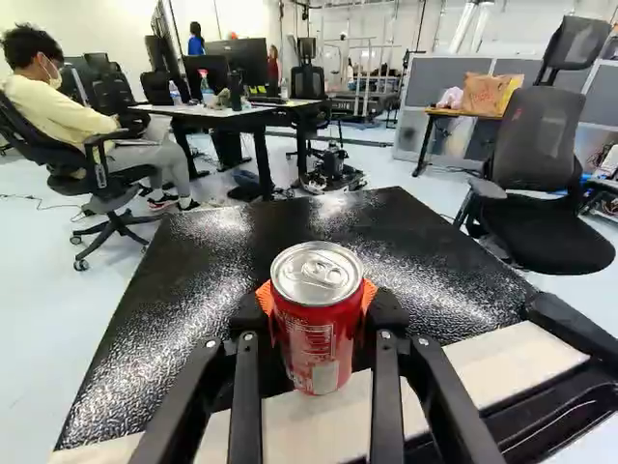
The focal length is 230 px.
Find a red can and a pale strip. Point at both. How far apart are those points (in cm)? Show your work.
Red can: at (319, 333), depth ≈ 12.6 cm
Pale strip: at (518, 363), depth ≈ 19.5 cm
Gap across the image ≈ 18.1 cm
Depth gap = 19.5 - 12.6 = 6.9 cm
Straight-line distance = √(gap across the image² + depth gap²) = √(18.1² + 6.9²) = 19.4 cm
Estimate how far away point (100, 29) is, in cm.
429.2
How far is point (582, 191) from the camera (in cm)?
107.2
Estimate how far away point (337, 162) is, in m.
2.29
